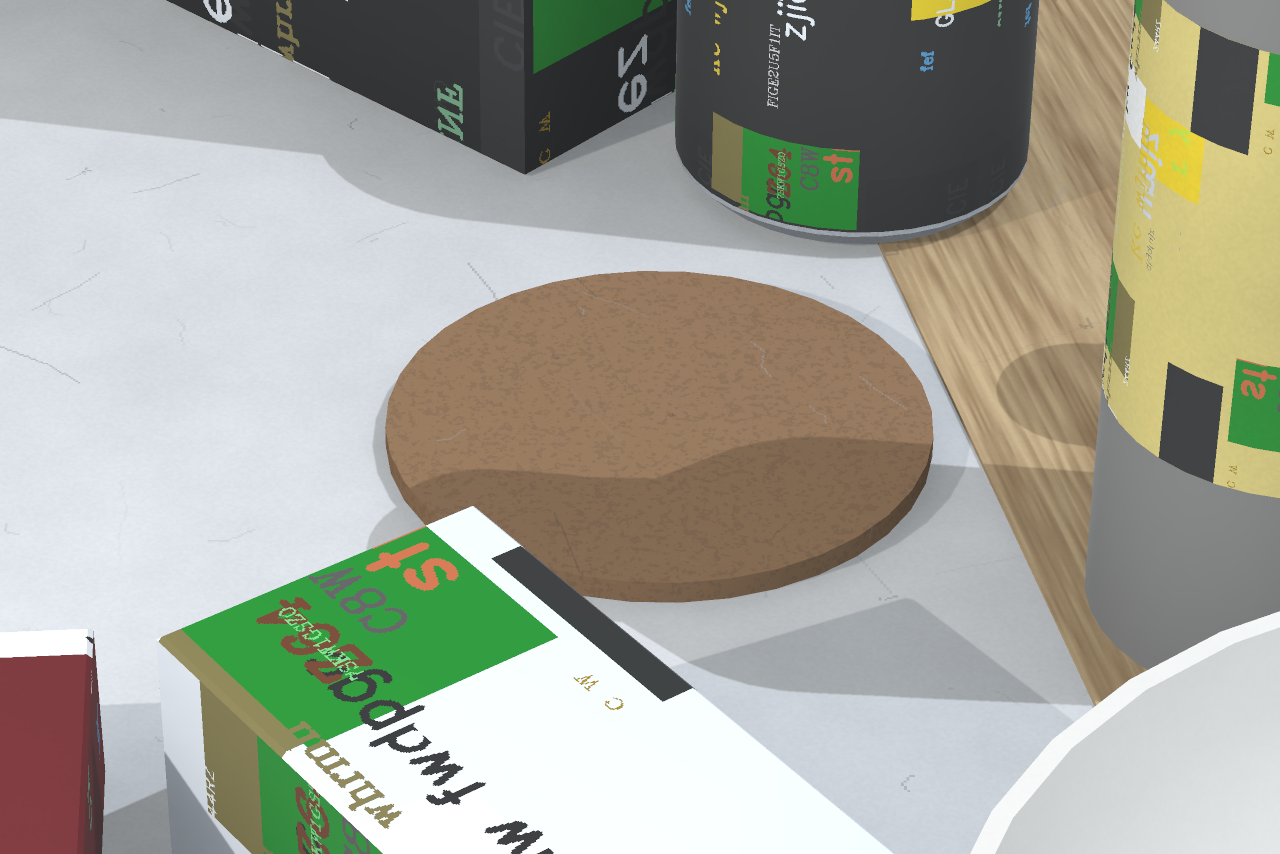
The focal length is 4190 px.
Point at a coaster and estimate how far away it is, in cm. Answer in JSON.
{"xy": [664, 433], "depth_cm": 70.7}
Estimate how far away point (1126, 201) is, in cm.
62.8
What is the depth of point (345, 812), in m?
0.566
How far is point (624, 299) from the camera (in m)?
0.741
